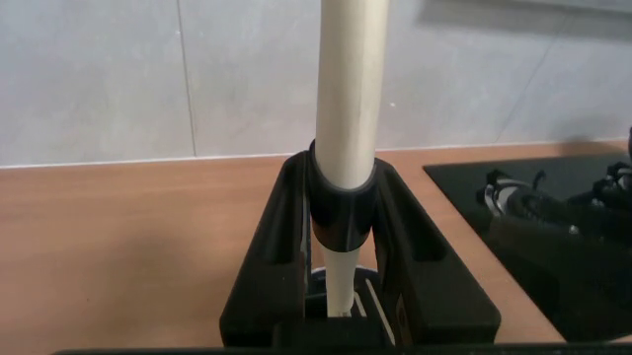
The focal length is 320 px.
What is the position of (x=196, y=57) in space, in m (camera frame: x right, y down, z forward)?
(-0.211, -0.219, 0.556)

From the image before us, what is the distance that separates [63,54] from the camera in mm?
495

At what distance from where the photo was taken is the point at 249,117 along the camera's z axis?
0.663m

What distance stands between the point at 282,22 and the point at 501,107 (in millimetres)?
639

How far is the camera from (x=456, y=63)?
0.718 metres

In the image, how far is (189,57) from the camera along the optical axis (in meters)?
0.553

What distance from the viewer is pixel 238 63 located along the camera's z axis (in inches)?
23.00

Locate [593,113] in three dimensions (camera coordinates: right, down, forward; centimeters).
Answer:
(77.0, -19.0, 87.1)

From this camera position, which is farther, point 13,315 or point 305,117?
point 305,117

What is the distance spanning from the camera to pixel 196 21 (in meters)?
0.518

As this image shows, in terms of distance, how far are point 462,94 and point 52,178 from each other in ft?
2.863

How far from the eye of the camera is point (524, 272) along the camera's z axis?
51.7 cm

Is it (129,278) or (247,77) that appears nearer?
(129,278)

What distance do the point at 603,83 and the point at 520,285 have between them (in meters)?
0.687

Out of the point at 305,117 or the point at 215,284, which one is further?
the point at 305,117

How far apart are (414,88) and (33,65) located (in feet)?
2.341

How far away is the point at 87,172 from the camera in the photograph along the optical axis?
1.822 feet

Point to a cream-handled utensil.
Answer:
(348, 89)
